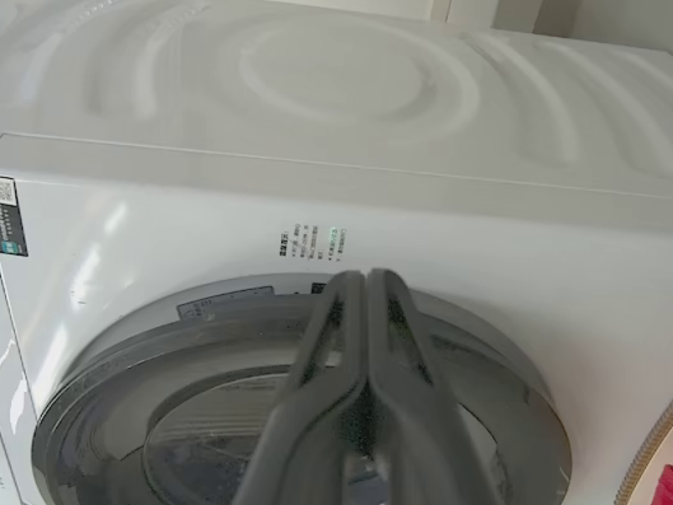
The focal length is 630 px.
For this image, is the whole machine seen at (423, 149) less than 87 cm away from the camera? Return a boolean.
True
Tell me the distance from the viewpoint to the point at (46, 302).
48.7 cm
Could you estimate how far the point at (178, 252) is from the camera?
46.2 cm
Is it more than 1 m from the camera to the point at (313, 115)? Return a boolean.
False
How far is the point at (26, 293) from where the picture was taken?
48.3 cm
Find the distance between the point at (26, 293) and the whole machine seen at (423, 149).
34.1 cm
